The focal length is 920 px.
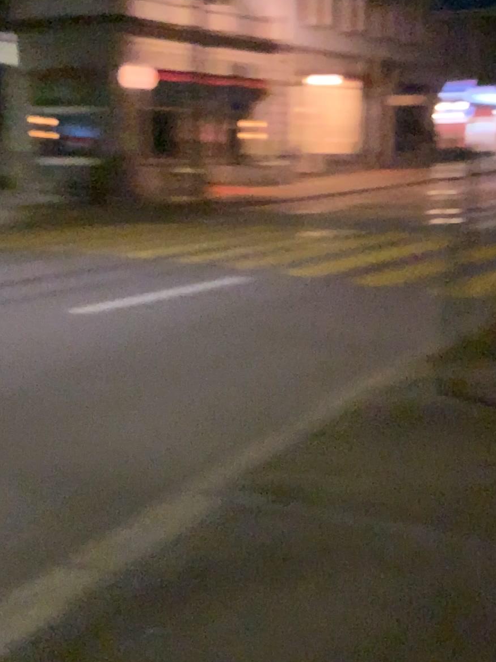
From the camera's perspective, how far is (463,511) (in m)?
4.03

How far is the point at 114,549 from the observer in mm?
3784

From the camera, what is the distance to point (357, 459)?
467cm

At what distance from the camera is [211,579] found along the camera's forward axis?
3.42m

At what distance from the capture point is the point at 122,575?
11.5ft

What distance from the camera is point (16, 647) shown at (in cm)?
292

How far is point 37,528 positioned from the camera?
4.11 meters

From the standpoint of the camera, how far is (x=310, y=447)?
488 centimetres

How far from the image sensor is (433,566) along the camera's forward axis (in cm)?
349
